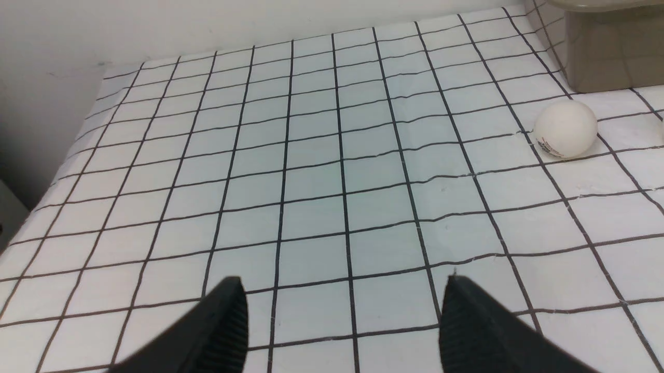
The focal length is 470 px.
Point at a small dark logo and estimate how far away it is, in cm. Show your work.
Position in the image: (549, 148)
Edge pixels: (538, 139), (557, 156)
Apparent size = √((557 − 538)² + (156 − 139)²) = 25 px
Real size ≈ 1.8 cm
Depth = focal length × real size ÷ apparent size = 470 × 1.8 ÷ 25 = 33.8 cm
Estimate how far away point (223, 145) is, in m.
0.42
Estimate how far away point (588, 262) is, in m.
0.27
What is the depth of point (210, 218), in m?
0.36
